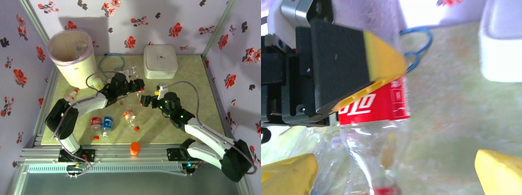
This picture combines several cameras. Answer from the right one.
the red-labelled bottle at (373, 106) distance from fingertips = 0.044 m
